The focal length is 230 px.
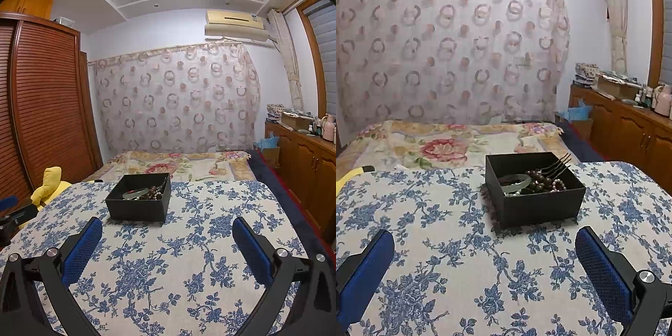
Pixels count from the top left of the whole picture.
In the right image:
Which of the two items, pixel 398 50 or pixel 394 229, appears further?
pixel 398 50

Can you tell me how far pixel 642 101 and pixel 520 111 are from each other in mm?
1224

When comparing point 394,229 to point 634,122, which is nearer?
point 394,229

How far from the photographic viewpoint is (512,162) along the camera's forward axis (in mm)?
413

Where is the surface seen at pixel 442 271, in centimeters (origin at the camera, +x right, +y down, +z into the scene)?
(-7.1, 12.4, 24.1)

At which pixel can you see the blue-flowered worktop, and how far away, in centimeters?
(448,269), 24.6 centimeters

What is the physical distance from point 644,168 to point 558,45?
4.740ft

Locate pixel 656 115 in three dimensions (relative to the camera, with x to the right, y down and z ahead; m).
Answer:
(1.197, -0.405, 1.434)

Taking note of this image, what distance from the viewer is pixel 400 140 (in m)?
1.207

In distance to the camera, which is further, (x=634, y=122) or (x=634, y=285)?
(x=634, y=122)

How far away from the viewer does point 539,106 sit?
2290 mm

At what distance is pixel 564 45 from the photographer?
2.029 meters

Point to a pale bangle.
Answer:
(515, 181)

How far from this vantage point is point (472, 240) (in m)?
0.294

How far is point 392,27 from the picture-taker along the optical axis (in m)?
1.568

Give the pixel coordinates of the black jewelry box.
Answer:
(535, 191)

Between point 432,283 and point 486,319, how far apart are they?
75mm

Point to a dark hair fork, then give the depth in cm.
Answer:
[561, 163], 38.7 cm

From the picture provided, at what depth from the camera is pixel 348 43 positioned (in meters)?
1.491

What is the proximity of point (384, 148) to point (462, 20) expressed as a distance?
4.703 feet

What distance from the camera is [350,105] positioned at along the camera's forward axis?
1779mm
